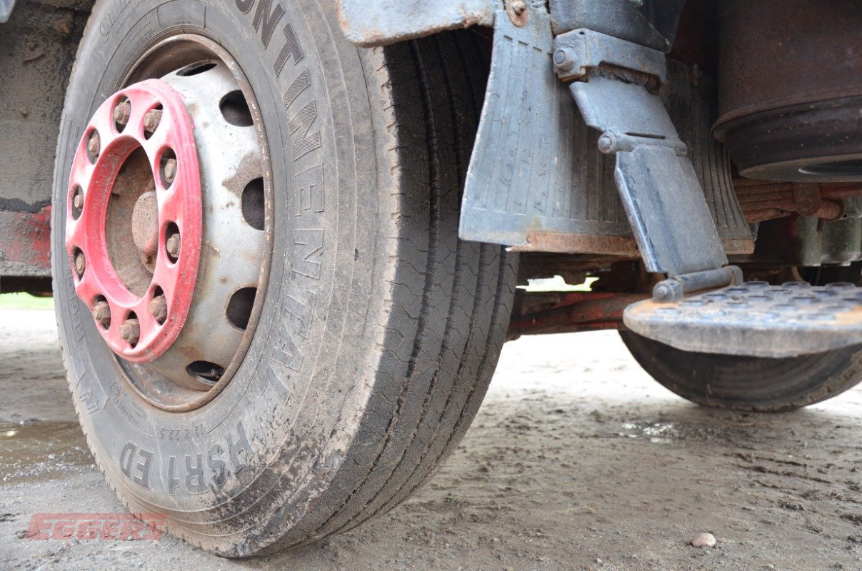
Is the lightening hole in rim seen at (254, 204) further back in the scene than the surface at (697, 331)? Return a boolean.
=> true
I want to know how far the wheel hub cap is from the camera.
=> 1.63m
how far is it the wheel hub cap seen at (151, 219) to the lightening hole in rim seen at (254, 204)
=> 0.18m
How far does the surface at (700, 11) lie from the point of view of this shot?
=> 1.51m
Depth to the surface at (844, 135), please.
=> 1.32m
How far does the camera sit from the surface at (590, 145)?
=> 1.35m
